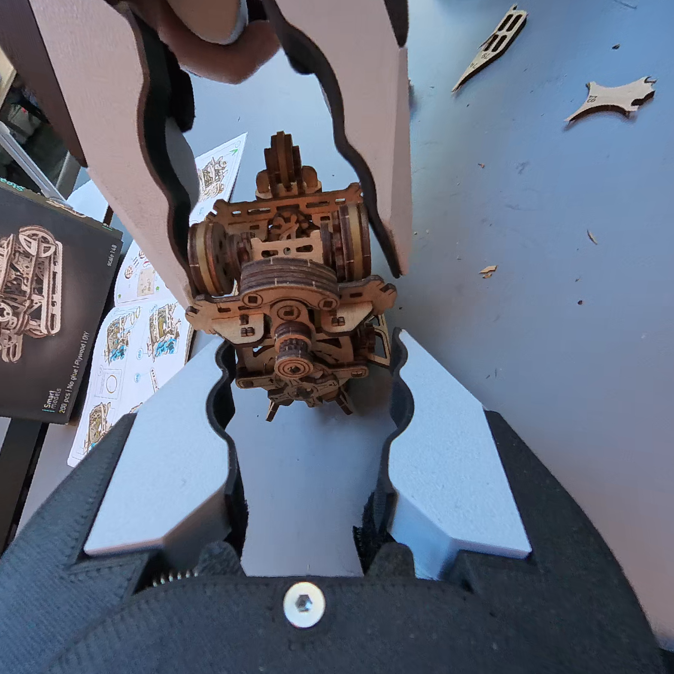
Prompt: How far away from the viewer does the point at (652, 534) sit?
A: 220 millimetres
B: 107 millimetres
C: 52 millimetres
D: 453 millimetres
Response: B

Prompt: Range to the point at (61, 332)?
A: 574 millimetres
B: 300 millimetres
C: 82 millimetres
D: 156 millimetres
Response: B

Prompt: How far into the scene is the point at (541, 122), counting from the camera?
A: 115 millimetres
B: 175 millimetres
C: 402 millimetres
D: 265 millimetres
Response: B

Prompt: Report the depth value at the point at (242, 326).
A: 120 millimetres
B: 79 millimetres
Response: A

